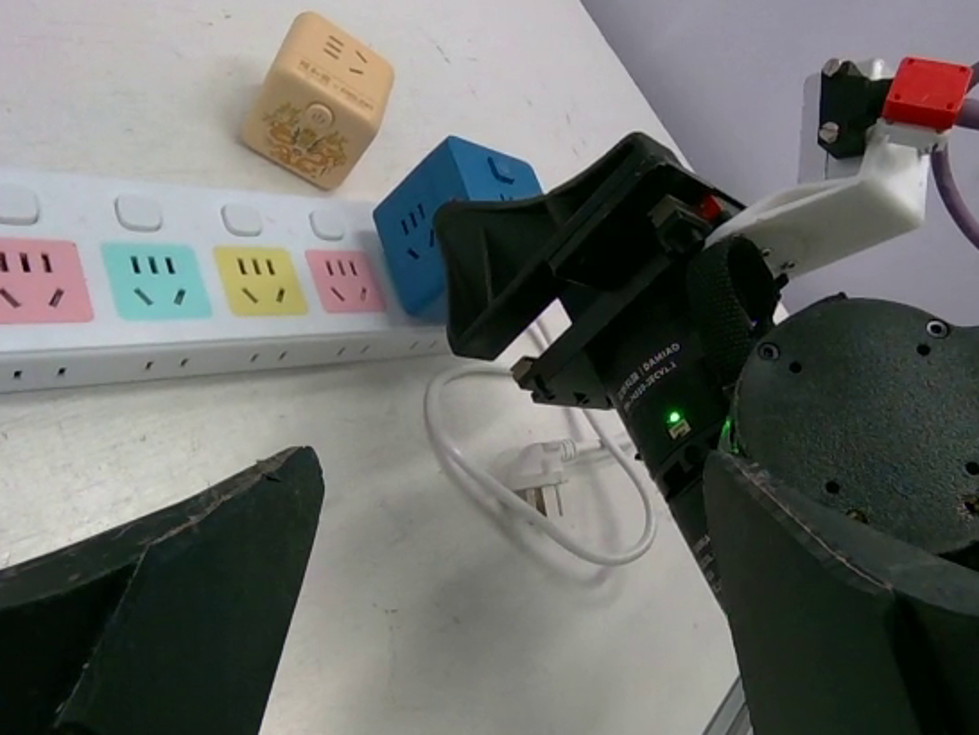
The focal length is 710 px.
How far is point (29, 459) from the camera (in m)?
0.243
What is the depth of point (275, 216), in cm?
31.8
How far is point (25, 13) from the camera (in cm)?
31.9
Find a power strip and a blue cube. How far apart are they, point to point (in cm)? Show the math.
Power strip: pixel (108, 280), depth ≈ 25.7 cm
Blue cube: pixel (463, 169), depth ≈ 30.3 cm
Gap in the image plane ≈ 13.8 cm
Depth gap = 30.3 − 25.7 = 4.6 cm
Total distance = √(gap in the image plane² + depth gap²) = √(13.8² + 4.6²) = 14.5 cm
